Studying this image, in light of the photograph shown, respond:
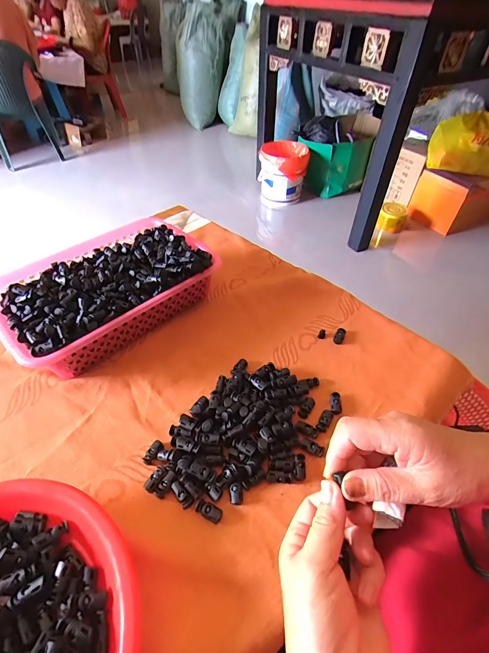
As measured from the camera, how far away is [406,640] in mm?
250

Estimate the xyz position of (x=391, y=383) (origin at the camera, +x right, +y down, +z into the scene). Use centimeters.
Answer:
(20.1, 7.8, 43.5)

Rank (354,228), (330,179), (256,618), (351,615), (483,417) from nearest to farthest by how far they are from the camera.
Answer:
(351,615) < (256,618) < (483,417) < (354,228) < (330,179)

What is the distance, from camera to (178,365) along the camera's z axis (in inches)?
17.75

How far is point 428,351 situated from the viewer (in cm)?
47.3

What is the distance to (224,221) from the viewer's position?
2.038 meters

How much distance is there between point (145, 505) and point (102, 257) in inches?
13.88

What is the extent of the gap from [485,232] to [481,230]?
0.071 ft

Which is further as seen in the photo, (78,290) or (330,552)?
(78,290)

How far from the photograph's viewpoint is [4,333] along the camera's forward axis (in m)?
0.396

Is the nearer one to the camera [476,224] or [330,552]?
[330,552]

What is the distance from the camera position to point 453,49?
111.8 centimetres

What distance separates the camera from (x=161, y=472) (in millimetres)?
345

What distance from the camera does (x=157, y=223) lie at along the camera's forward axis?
1.890 feet

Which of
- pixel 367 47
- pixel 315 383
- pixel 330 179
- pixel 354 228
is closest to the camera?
pixel 315 383

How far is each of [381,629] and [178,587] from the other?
0.164 meters

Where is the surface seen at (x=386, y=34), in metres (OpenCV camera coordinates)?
(0.470, -0.969, 1.054)

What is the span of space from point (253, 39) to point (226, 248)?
2229 mm

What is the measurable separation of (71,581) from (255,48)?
2.748 meters

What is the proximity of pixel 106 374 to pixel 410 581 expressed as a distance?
40.3cm

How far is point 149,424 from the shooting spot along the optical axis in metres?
0.391

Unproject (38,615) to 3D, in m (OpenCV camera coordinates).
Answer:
(-0.162, 0.227, 0.250)

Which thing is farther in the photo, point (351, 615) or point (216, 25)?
point (216, 25)
